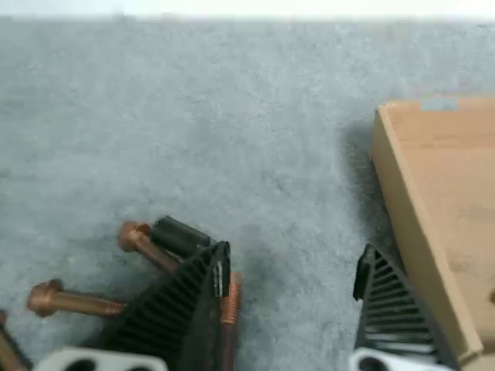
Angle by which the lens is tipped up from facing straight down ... 40 degrees
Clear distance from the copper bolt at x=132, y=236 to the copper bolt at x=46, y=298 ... 27 mm
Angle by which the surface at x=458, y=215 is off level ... 1 degree
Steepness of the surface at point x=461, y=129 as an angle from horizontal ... 82 degrees
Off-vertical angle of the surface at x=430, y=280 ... 1 degree
